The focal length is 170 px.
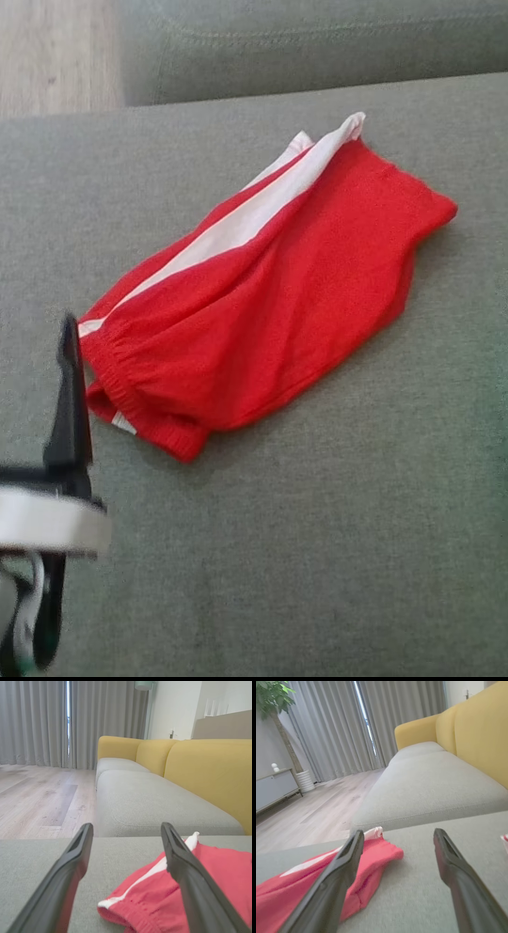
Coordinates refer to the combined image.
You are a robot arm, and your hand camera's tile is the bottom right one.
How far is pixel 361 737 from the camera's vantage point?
3.518 metres

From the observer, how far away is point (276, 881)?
0.852ft

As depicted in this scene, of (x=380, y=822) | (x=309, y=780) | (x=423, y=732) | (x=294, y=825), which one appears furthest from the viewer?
(x=309, y=780)

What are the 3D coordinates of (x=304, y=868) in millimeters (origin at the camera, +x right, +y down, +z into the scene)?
(-125, 99, 279)

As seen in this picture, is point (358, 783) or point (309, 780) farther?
point (309, 780)

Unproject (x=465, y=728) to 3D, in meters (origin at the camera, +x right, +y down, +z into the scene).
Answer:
(0.504, -0.475, 1.029)

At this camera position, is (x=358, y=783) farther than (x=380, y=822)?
Yes

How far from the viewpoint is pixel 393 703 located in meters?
3.187

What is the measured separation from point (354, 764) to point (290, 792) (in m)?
1.452

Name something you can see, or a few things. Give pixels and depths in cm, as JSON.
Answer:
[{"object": "garment", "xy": [276, 891], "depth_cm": 23.5}]

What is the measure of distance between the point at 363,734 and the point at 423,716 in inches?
45.78

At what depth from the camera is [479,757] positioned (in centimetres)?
83.4

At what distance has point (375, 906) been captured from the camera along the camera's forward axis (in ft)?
0.685

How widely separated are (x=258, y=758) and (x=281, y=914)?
3191mm

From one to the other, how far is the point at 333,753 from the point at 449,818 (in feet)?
11.868

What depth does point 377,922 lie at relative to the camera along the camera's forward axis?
0.190 metres

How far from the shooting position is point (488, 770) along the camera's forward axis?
73.3 cm

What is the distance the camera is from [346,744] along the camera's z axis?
3.611 metres
